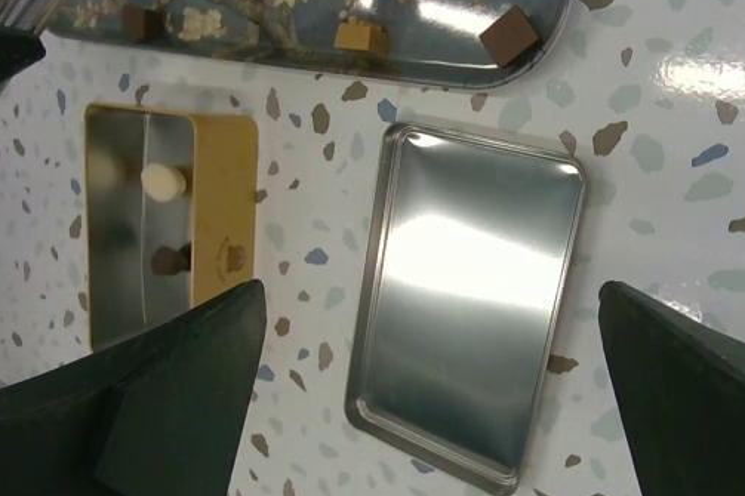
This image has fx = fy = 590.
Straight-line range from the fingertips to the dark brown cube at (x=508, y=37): 17.1 cm.
